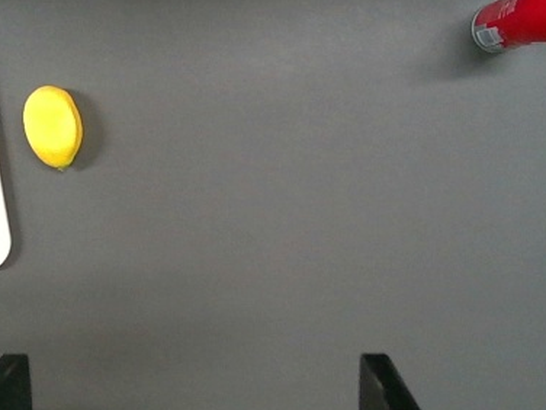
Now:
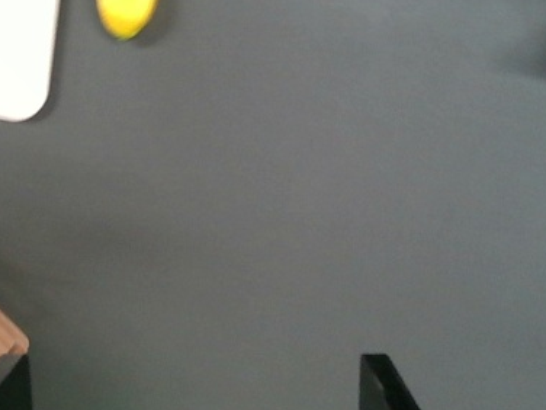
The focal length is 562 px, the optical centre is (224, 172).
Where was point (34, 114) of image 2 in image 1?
[5, 259]
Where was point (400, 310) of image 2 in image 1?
[409, 337]
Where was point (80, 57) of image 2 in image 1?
[31, 196]
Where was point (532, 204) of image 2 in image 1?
[495, 195]
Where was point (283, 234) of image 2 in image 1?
[271, 299]
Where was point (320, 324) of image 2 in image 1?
[337, 376]
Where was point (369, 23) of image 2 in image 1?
[280, 82]
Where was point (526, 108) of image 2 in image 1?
[453, 109]
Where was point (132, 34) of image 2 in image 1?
[70, 160]
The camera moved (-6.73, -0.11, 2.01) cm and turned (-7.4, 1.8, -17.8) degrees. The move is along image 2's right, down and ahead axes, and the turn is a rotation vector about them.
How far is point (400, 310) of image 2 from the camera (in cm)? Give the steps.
In image 1: (409, 337)
Lens distortion: small
Without the rotation = (409, 337) rotated by (7.4, -1.8, 17.8) degrees = (338, 304)
Shift in x = 338 - 400 = -62 px
Pixels from centre = 338 - 224 = 114 px
Depth = (focal length * move right - pixels from centre * move ahead) / shift = (562 * (-6.73) - 114 * 2.01) / (-62) = (-3782.26 - 229.14) / (-62) = -4011.4 / (-62) = 64.7 cm
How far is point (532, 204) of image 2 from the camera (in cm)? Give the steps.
In image 1: (495, 195)
Lens distortion: small
Without the rotation = (495, 195) rotated by (7.4, -1.8, 17.8) degrees = (464, 201)
Shift in x = 464 - 532 = -68 px
Pixels from centre = 464 - 224 = 240 px
Depth = (focal length * move right - pixels from centre * move ahead) / shift = (562 * (-6.73) - 240 * 2.01) / (-68) = (-3782.26 - 482.4) / (-68) = -4264.66 / (-68) = 62.7 cm
